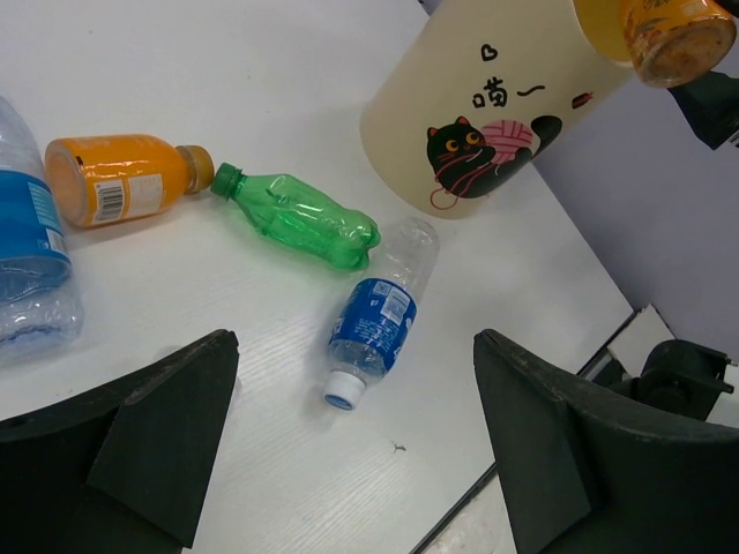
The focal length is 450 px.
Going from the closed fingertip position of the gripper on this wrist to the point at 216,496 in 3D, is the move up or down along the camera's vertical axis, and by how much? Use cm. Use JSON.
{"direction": "down", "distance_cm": 13.5}

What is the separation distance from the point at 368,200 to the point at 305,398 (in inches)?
9.78

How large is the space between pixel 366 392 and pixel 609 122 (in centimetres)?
61.0

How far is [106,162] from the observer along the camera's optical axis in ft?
1.044

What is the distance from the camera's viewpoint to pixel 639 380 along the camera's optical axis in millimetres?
510

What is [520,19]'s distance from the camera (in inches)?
15.11

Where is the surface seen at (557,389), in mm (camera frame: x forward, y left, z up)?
(89, -37, -21)

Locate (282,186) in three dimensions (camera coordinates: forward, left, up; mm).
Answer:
(408, 82, 88)

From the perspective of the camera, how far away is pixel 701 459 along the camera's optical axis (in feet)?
0.155

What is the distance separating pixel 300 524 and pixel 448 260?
334 mm

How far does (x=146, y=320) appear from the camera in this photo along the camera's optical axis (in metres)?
0.346

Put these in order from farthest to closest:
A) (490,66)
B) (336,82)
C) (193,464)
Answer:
(336,82) > (490,66) > (193,464)

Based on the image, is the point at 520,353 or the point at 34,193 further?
the point at 34,193

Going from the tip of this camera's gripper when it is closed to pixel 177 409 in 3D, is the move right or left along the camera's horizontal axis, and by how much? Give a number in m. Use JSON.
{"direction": "left", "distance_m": 0.040}

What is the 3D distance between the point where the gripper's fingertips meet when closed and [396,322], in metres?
0.244

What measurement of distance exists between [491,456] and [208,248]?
0.342 m

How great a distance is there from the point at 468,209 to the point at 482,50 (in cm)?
20.3

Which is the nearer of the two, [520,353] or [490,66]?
[520,353]

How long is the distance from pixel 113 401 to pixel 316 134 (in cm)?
49.0

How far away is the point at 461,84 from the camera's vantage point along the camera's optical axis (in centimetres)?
44.0

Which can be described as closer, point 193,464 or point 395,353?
point 193,464

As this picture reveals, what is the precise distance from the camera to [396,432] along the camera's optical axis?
41.5cm

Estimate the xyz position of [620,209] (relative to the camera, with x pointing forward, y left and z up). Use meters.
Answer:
(0.748, -0.413, 0.123)

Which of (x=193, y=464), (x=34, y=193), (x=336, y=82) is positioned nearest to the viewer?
(x=193, y=464)

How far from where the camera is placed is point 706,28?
0.997 ft

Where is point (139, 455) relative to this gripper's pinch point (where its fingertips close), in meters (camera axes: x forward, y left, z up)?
(-0.061, 0.040, -0.018)

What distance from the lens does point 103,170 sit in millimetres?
315
